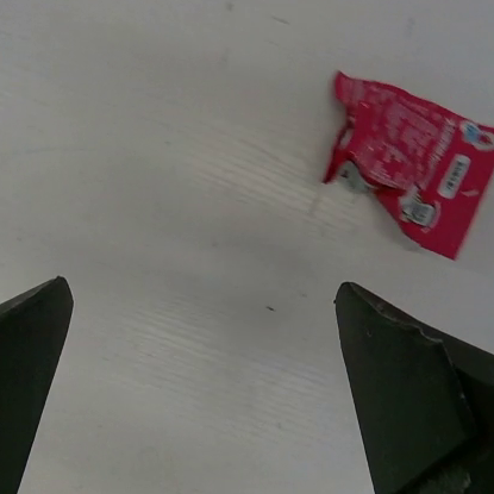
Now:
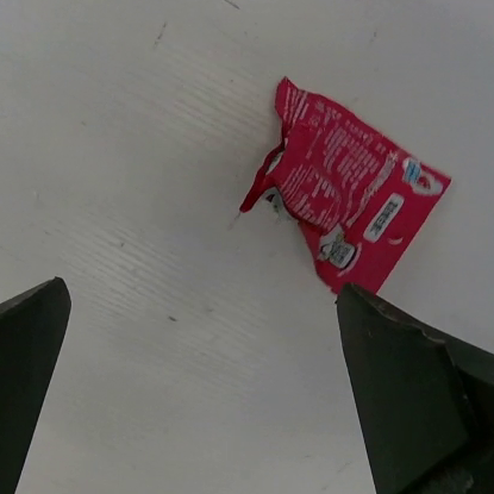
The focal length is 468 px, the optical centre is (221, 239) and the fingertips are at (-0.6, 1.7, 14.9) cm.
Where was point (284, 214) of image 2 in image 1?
[361, 186]
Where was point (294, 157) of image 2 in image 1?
[362, 132]
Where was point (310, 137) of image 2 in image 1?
[372, 114]
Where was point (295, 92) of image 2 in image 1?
[349, 81]
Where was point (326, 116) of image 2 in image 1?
[383, 95]
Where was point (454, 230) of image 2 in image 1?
out of view
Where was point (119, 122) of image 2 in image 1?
[198, 134]
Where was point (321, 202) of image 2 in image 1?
[395, 166]
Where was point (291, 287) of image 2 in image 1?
[378, 258]
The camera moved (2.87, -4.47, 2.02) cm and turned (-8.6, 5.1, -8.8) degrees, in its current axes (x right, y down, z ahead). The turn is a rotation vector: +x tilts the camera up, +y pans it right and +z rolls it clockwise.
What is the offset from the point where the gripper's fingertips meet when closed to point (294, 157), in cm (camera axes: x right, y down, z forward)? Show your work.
In image 1: (362, 132)
Lens distortion: small
With the camera's turn undone = (362, 132) rotated by (8.6, -5.1, 8.8) degrees = (343, 79)
Parallax in y = 79 - 157 = -78 px
Pixels from centre = 79 - 239 = -160 px
Depth = (focal length × move down - pixels from centre × move ahead) / parallax = (468 × (-4.47) - (-160) × 2.02) / (-78) = (-2091.96 - (-323.2)) / (-78) = -1768.76 / (-78) = 22.7 cm
Right of the camera = (x - centre x) × depth / focal length = (294 - 221) × 22.7 / 468 = 3.5 cm
Down from the camera = (y - centre y) × depth / focal length = (157 - 239) × 22.7 / 468 = -4.0 cm
From the fingertips = (right, down, depth) - fingertips = (3.5, -4.0, 22.7) - (-0.6, 1.7, 14.9) = (4.1, -5.7, 7.8) cm
Between the fingers? no
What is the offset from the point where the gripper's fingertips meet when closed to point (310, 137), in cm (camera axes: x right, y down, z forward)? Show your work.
In image 1: (372, 114)
Lens distortion: small
With the camera's turn undone = (372, 114) rotated by (8.6, -5.1, 8.8) degrees = (356, 62)
Parallax in y = 62 - 137 = -75 px
Pixels from centre = 62 - 239 = -177 px
Depth = (focal length × move down - pixels from centre × move ahead) / parallax = (468 × (-4.47) - (-177) × 2.02) / (-75) = (-2091.96 - (-357.54)) / (-75) = -1734.42 / (-75) = 23.1 cm
Right of the camera = (x - centre x) × depth / focal length = (310 - 221) × 23.1 / 468 = 4.4 cm
Down from the camera = (y - centre y) × depth / focal length = (137 - 239) × 23.1 / 468 = -5.0 cm
From the fingertips = (right, down, depth) - fingertips = (4.4, -5.0, 23.1) - (-0.6, 1.7, 14.9) = (5.0, -6.7, 8.2) cm
Between the fingers? no
